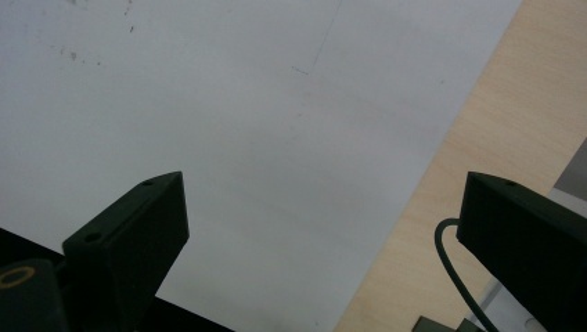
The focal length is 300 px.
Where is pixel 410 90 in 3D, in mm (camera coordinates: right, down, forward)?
(109, -71, 276)

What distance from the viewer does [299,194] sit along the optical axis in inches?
11.80

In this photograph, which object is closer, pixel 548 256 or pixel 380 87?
pixel 548 256

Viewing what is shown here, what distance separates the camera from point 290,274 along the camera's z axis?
1.039ft

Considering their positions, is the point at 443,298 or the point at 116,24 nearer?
the point at 116,24

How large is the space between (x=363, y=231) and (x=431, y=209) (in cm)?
7.7

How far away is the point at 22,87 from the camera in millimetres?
292

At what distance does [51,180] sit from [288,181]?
0.25 m

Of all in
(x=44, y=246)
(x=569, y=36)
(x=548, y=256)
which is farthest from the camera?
(x=44, y=246)

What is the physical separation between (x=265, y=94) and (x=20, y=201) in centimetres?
28.4

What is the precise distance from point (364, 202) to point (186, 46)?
0.743 ft

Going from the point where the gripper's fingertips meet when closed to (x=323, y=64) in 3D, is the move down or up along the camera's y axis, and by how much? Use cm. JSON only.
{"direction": "up", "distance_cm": 10.2}

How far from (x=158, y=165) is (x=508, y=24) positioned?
0.35 meters

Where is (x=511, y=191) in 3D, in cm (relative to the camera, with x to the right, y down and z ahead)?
(5.9, 0.7, 8.0)

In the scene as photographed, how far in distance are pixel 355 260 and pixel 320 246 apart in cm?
3.9

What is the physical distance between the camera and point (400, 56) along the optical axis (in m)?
0.27

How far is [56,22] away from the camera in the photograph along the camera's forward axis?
279 mm

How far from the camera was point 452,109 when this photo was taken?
278 millimetres

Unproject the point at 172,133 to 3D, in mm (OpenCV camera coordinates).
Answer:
(-118, -33, 294)

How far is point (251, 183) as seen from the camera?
30.0 cm

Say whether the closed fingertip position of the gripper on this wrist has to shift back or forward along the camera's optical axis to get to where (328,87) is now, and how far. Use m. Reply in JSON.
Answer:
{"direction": "forward", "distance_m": 0.167}

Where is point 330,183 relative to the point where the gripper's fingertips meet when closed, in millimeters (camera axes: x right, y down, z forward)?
(28, 8, 184)

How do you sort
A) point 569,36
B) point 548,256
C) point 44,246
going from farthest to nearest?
1. point 44,246
2. point 569,36
3. point 548,256

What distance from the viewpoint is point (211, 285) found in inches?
12.72

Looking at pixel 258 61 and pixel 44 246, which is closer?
pixel 258 61

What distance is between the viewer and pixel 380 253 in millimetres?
327

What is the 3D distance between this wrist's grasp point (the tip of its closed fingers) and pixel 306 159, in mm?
181
